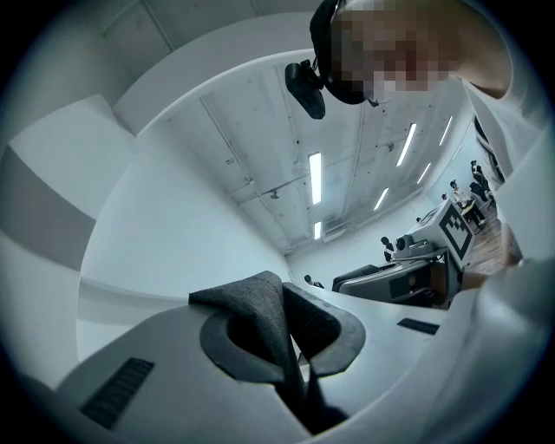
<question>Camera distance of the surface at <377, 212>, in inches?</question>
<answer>205.4 in</answer>
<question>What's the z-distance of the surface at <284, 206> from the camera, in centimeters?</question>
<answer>328.7 cm</answer>
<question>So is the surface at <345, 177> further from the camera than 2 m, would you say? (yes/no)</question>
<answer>yes</answer>
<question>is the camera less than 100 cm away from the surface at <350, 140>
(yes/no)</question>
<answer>no</answer>
